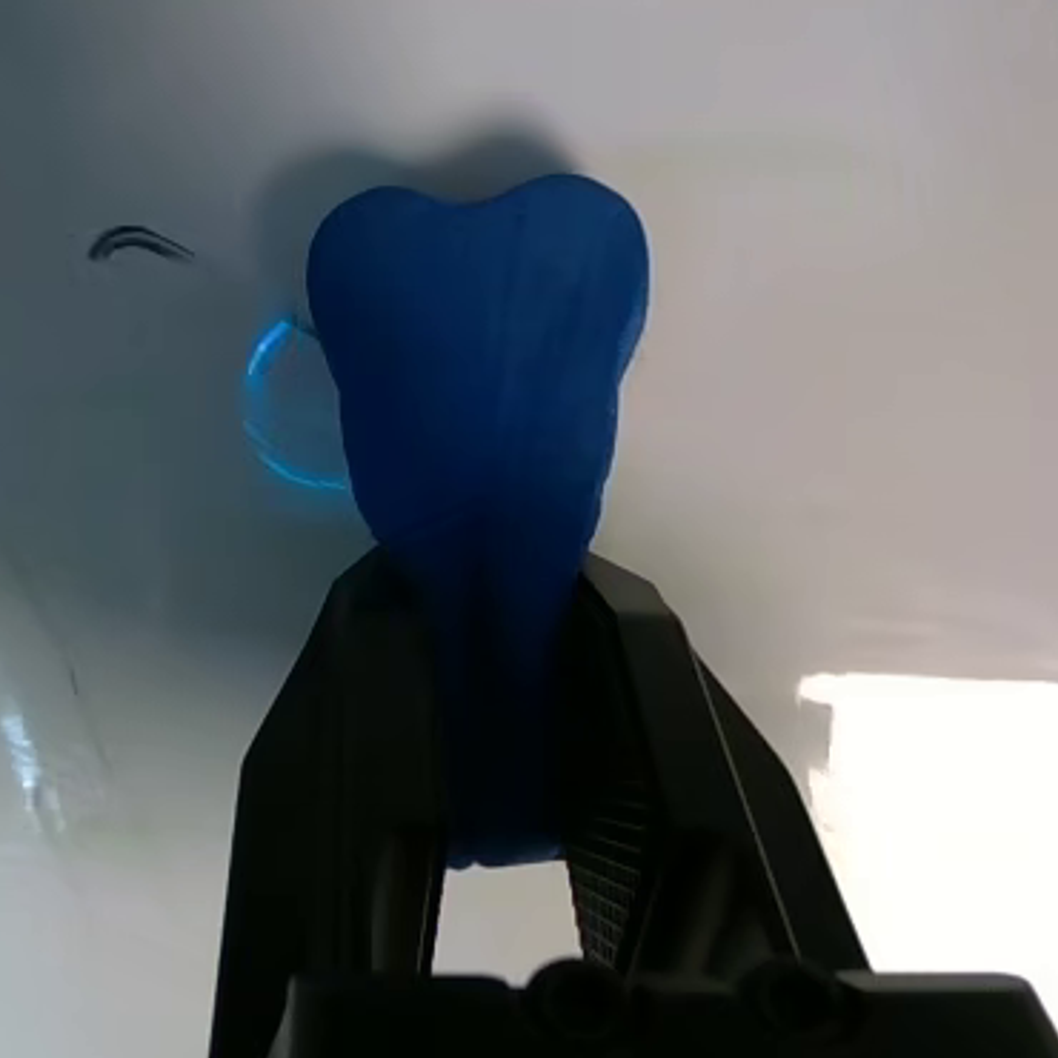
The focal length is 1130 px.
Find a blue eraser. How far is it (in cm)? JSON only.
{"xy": [476, 324], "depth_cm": 12.1}
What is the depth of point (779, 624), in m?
0.162
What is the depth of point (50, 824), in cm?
16.5
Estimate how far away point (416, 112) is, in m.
0.137
